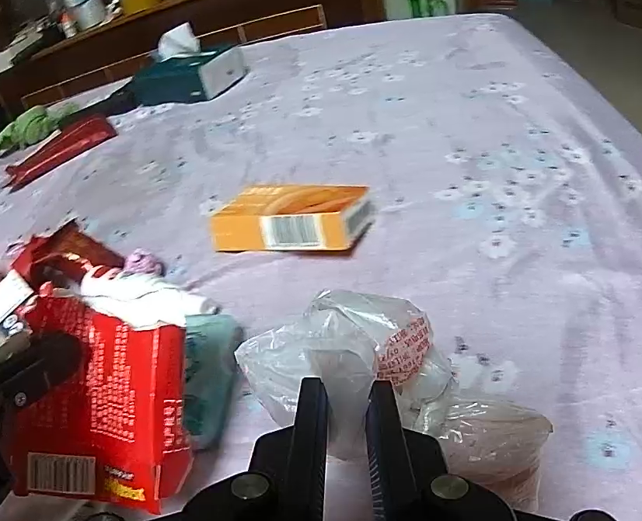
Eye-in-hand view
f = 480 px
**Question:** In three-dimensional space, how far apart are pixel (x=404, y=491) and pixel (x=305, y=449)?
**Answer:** 0.022 m

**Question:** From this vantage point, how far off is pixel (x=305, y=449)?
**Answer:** 0.090 m

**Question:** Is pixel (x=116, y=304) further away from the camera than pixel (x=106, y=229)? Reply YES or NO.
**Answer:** NO

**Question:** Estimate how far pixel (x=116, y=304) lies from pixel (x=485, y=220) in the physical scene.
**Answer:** 0.243 m

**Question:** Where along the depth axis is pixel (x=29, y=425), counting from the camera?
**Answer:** 0.153 m

